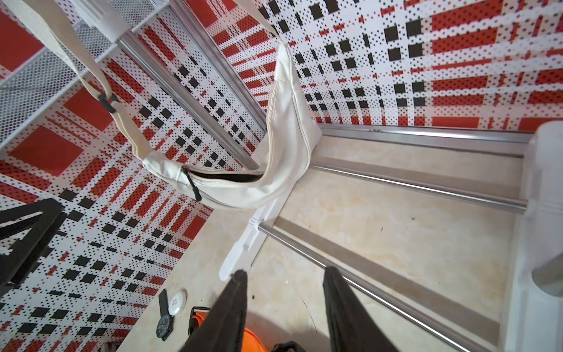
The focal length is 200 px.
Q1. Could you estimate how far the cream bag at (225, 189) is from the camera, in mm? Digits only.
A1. 277

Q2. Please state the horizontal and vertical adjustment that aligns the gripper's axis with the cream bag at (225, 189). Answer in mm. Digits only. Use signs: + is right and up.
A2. -83, -55

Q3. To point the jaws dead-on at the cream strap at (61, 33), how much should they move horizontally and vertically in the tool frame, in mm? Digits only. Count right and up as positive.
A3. -195, 112

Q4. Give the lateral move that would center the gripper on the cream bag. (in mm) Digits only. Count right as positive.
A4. -83

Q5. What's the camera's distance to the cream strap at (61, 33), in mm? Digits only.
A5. 171

